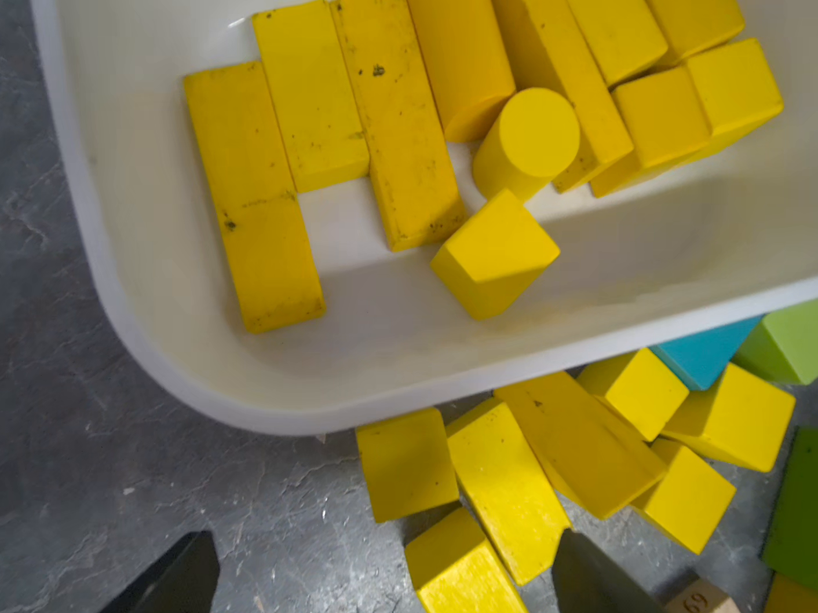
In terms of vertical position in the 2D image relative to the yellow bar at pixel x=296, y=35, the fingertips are further down.
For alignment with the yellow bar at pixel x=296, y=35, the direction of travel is left.
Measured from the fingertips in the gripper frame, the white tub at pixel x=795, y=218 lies 0.148 meters right, 0.061 meters up and 0.079 meters forward.
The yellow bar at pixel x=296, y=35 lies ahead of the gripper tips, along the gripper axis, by 0.115 meters.
